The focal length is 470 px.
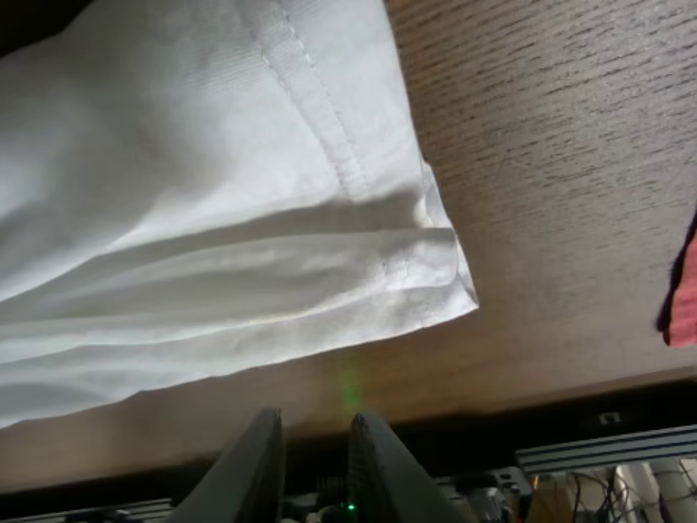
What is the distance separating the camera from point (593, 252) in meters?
0.164

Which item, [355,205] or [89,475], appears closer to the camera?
[355,205]

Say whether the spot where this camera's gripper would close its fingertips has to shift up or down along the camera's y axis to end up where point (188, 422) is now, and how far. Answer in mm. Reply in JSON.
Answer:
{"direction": "down", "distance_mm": 60}

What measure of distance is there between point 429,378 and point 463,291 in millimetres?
88

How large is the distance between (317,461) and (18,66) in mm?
280

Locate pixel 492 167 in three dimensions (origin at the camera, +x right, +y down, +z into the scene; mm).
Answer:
(40, -26, 134)

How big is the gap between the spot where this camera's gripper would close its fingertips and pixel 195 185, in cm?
6.8

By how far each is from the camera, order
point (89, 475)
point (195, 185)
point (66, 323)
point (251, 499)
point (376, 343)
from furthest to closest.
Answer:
1. point (89, 475)
2. point (376, 343)
3. point (66, 323)
4. point (195, 185)
5. point (251, 499)

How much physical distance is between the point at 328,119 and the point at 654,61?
7.5 cm

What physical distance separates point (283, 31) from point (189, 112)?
2.8 centimetres

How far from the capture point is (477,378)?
236 mm

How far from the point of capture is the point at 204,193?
12.2cm

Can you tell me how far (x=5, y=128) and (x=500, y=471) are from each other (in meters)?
0.270

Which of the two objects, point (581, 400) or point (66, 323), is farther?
point (581, 400)

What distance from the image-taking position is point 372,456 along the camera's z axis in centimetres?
7.7

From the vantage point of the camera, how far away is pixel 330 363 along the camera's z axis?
0.721 feet

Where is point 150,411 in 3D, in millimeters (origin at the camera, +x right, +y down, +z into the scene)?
(-112, 85, 258)

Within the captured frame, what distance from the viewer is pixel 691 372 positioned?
23.9cm

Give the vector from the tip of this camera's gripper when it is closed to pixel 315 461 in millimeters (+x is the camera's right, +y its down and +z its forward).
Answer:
(-15, 98, 216)

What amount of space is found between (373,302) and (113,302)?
0.088 metres

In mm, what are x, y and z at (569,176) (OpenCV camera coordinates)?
(63, -24, 138)

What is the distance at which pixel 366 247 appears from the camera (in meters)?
0.141

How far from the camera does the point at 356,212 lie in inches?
5.30

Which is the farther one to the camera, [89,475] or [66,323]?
[89,475]

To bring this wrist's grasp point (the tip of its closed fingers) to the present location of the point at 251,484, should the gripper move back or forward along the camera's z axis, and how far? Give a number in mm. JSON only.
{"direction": "back", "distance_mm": 30}

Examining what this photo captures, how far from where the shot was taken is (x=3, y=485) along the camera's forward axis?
374 millimetres

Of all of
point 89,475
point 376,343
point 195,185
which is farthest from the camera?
point 89,475
